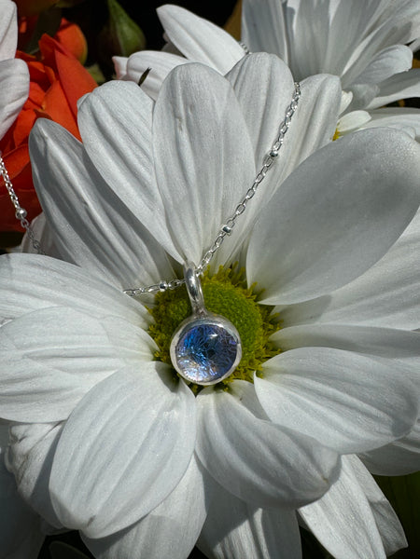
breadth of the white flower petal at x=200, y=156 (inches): 0.4
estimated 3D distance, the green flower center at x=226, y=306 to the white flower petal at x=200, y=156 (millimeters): 19
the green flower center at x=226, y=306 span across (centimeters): 1.5
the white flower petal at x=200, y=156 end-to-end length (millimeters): 22
